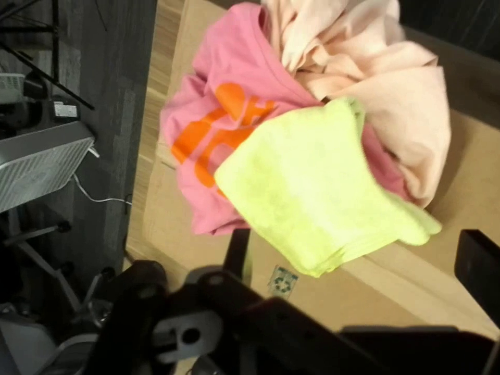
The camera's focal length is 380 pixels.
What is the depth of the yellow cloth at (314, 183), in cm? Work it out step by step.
Actual size: about 15.4 cm
Endpoints: (272, 119), (362, 255)
Apparent size = sqrt((362 - 272)^2 + (255 - 119)^2) = 163 px
Depth = focal length * actual size / apparent size = 380 * 15.4 / 163 = 35.9 cm
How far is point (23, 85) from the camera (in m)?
2.069
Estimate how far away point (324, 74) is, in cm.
33.2
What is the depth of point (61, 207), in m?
2.374
